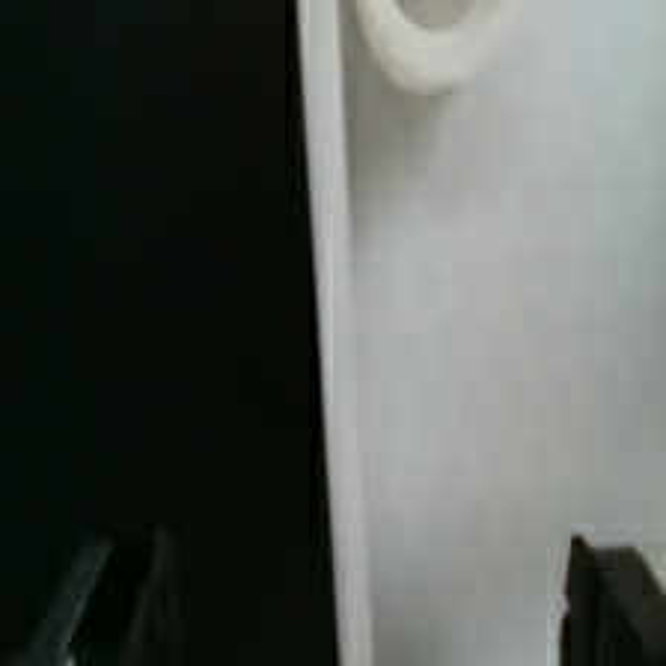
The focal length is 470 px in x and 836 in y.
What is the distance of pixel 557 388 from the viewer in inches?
4.35

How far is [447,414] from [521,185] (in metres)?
0.034

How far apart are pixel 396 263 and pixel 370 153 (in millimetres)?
15

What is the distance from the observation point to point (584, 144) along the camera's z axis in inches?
4.07

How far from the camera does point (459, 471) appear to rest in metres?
0.113

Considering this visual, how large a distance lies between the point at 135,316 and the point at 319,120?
2.29 inches

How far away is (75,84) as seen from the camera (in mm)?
105

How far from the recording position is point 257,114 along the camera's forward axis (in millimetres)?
105

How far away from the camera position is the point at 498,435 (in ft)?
0.368

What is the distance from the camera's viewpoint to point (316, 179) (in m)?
0.081

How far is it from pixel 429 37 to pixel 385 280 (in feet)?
0.116

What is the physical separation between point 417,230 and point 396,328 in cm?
1.4

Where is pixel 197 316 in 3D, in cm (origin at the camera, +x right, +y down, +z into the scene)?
(-3.3, -0.1, 11.1)

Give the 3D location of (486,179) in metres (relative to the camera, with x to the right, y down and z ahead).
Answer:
(0.033, -0.018, 0.104)

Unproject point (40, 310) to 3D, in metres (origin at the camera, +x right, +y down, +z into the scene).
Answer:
(-0.071, -0.002, 0.112)

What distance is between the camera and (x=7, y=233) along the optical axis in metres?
0.110

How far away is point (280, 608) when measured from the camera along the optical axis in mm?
122
